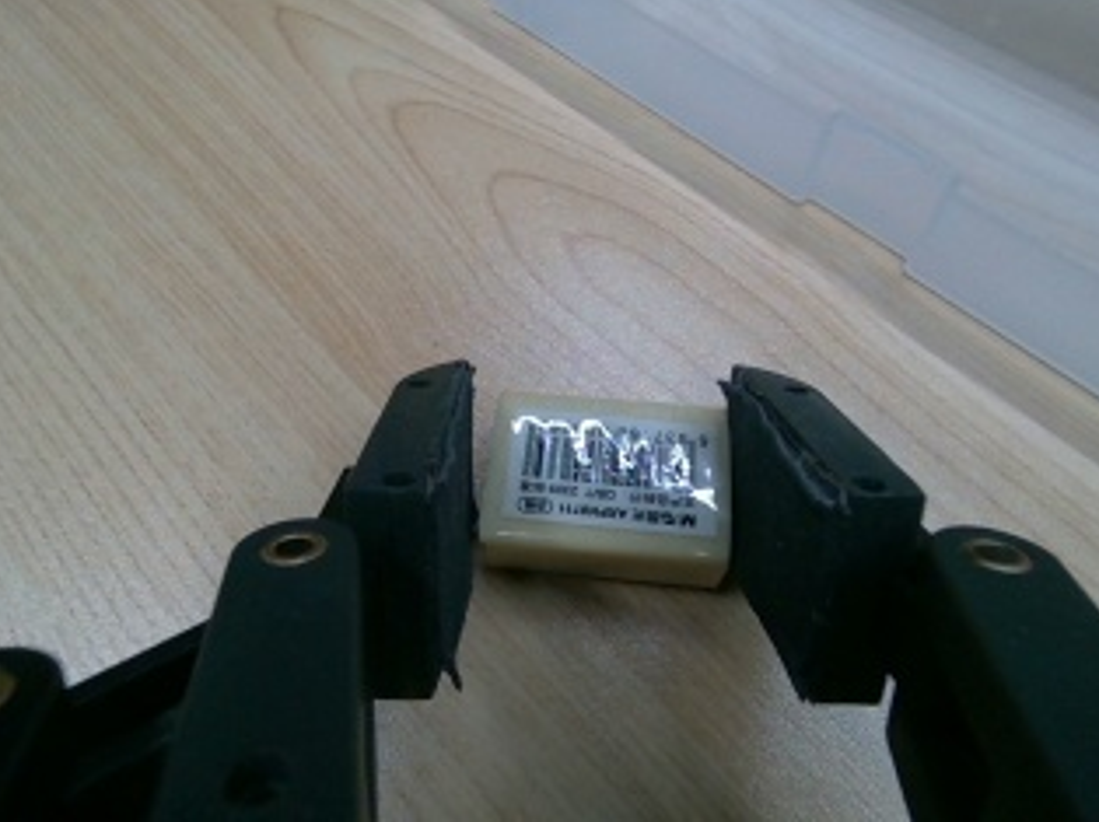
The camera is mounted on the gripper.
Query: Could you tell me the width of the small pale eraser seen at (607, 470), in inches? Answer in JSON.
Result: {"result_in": 1.1}
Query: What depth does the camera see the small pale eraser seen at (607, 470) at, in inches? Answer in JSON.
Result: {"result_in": 3.6}
